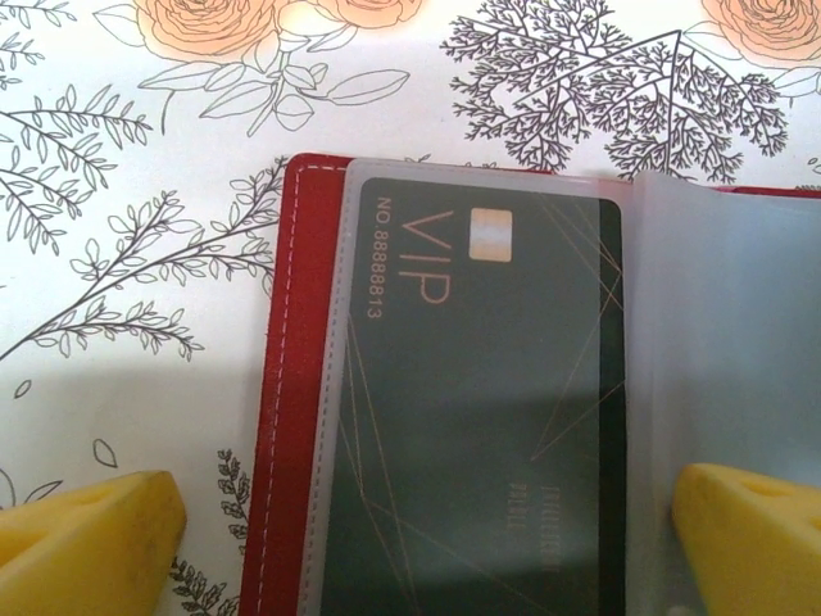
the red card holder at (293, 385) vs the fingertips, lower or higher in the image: higher
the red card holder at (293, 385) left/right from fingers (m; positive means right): -0.025
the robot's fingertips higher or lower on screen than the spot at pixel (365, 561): higher
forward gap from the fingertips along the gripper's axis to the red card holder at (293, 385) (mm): 9
